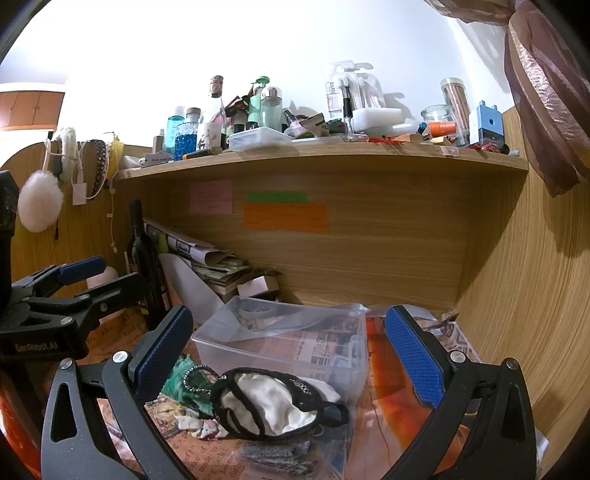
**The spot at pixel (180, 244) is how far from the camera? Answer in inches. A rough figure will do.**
18 in.

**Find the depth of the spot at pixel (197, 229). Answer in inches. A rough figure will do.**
Its depth is about 24 in.

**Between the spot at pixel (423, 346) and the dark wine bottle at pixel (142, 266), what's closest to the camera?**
Going with the spot at pixel (423, 346).

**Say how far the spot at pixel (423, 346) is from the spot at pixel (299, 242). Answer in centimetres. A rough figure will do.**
It's about 45 cm.

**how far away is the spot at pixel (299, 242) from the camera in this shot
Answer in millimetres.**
Its depth is about 516 mm.

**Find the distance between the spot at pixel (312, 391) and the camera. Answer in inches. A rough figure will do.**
Looks like 9 in.

